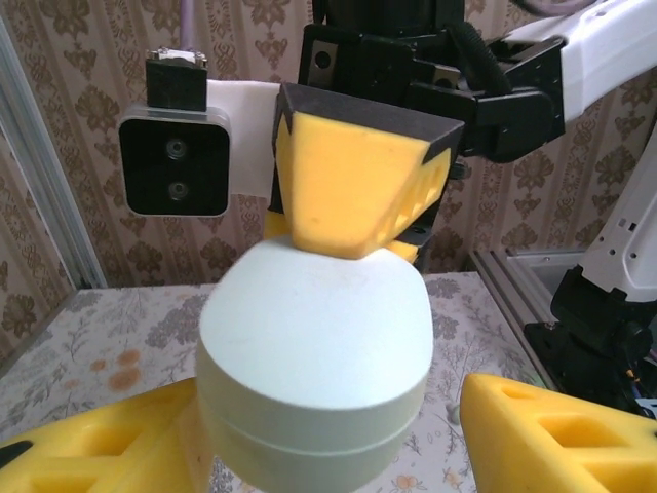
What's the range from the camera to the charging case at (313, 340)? 2.5 inches
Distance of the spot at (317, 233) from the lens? 3.5 inches
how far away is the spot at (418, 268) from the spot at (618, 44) 8.7 inches
